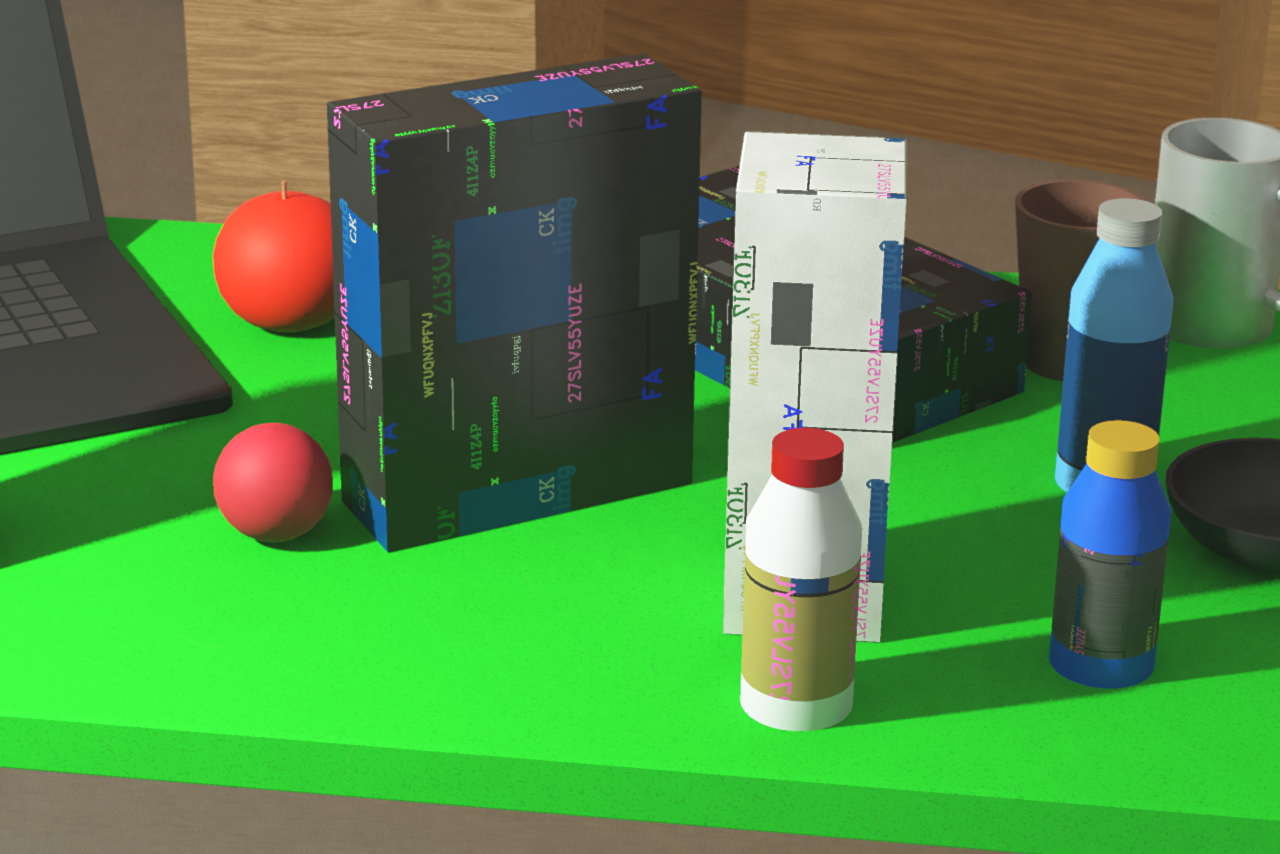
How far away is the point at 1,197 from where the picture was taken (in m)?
1.64

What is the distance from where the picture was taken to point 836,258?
3.930 ft

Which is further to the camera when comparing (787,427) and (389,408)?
(389,408)

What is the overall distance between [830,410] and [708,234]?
0.34 meters

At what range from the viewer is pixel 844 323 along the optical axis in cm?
121.1

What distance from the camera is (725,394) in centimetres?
151.0

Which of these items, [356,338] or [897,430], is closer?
[356,338]

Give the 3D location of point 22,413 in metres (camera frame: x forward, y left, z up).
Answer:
(1.451, 0.316, 0.007)

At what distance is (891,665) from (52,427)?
46.0 centimetres

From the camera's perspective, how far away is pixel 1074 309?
1.38 metres

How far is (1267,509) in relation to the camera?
1.39m

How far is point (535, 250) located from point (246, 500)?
17.9cm

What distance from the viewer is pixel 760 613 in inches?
47.05

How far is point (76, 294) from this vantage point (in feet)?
5.21

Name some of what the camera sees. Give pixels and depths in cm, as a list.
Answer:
- bottle (1115, 333): 136.4 cm

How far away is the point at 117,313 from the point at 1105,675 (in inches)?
24.14

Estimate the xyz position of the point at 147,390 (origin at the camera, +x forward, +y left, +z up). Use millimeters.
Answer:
(1477, 257, 19)
